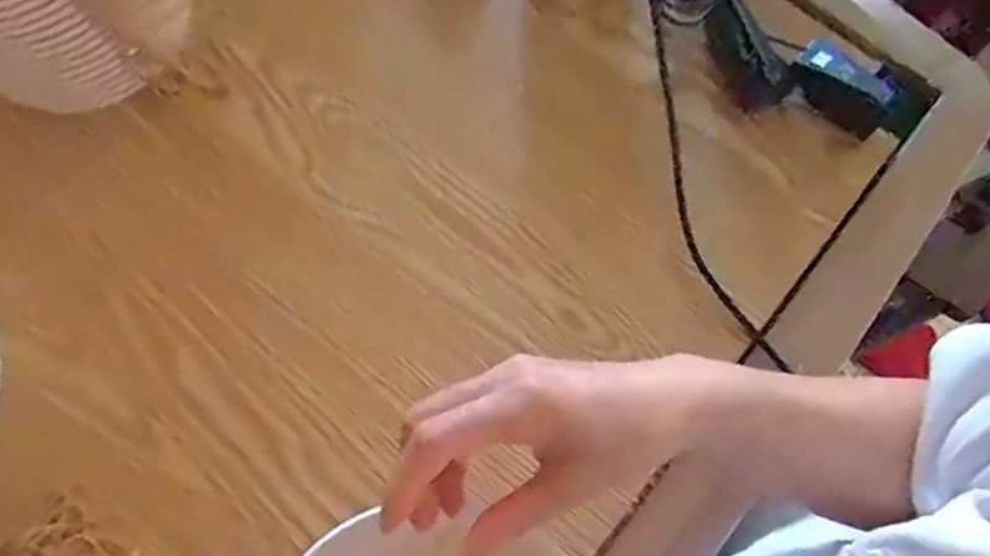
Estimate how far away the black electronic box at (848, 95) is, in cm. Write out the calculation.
Edge pixels: (795, 57), (883, 121)
Real size ≈ 7.5 cm
Size in the image = sqrt((883 - 795)^2 + (121 - 57)^2) = 109 px
Focal length ≈ 750 px
Distance from the camera = focal length * real size / size in the image = 750 * 7.5 / 109 = 51.6 cm
